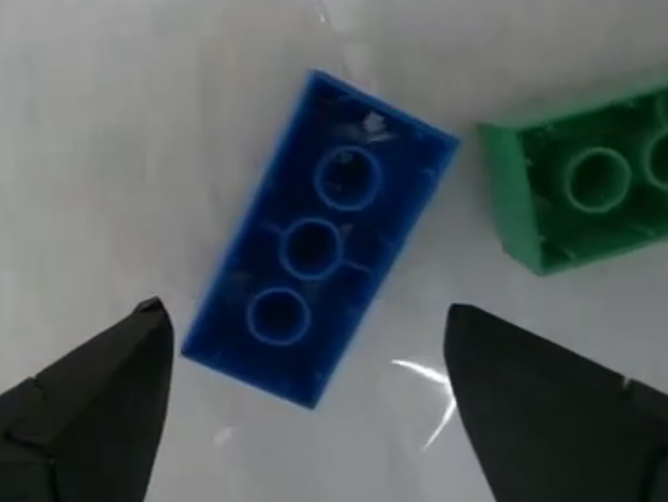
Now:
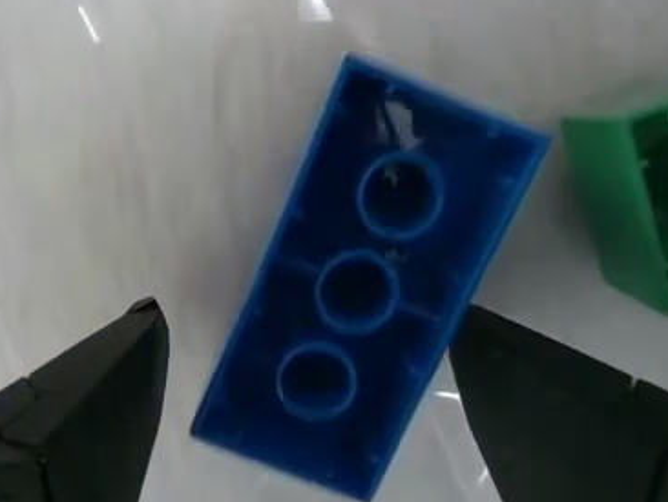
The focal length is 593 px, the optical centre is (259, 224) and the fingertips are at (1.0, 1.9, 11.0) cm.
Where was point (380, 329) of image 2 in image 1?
[328, 278]
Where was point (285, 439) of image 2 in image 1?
[253, 360]
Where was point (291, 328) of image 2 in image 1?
[261, 275]
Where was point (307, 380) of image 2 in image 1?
[271, 316]
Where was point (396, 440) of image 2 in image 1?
[336, 362]
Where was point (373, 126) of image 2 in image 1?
[329, 124]
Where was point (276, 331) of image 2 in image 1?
[249, 277]
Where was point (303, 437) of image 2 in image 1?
[267, 358]
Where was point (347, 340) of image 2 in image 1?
[303, 285]
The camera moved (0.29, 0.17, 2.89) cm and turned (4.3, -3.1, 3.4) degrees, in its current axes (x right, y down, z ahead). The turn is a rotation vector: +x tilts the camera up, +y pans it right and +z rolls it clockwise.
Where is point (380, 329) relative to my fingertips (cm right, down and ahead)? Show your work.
Match in image 1: (328, 278)
Lens distortion: small
With the camera's turn undone = (328, 278) rotated by (-4.3, 3.1, -3.4) degrees = (366, 319)
Parallax in x = 366 − 380 = -14 px
Pixels from centre = 366 − 259 = 107 px
Depth = (focal length × move right − pixels from centre × move ahead) ÷ parallax = (593 × 0.29 − 107 × 2.89) ÷ (-14) = (171.97 − 309.23) ÷ (-14) = -137.26 ÷ (-14) = 9.8 cm
Right of the camera = (x − centre x) × depth ÷ focal length = (380 − 259) × 9.8 ÷ 593 = 2.0 cm
Down from the camera = (y − centre y) × depth ÷ focal length = (329 − 224) × 9.8 ÷ 593 = 1.7 cm
Offset = (right, down, depth) − fingertips = (2.0, 1.7, 9.8) − (1.0, 1.9, 11.0) = (1.0, -0.2, -1.2) cm
Between the fingers? yes
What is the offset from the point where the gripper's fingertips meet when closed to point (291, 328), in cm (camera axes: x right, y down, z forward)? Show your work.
Match in image 1: (261, 275)
Lens distortion: small
With the camera's turn undone = (261, 275) rotated by (-4.3, 3.1, -3.4) degrees = (298, 319)
Parallax in y = 319 − 328 = -9 px, too small to triangulate
Depth by eye ≈ 9.6 cm
Right of the camera = (x − centre x) × depth ÷ focal length = (291 − 259) × 9.6 ÷ 593 = 0.5 cm
Down from the camera = (y − centre y) × depth ÷ focal length = (328 − 224) × 9.6 ÷ 593 = 1.7 cm
Offset = (right, down, depth) − fingertips = (0.5, 1.7, 9.6) − (1.0, 1.9, 11.0) = (-0.5, -0.2, -1.4) cm
Between the fingers? yes
